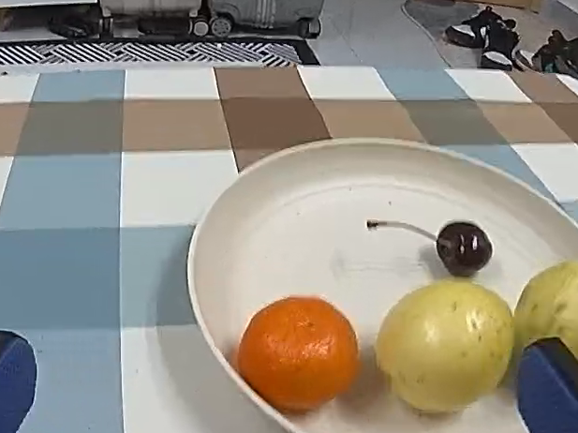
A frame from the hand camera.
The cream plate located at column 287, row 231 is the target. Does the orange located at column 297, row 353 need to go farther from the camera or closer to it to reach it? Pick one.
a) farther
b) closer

a

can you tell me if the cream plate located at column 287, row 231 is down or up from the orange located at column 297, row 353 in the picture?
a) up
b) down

a

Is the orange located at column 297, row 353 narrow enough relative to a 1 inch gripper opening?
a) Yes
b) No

b

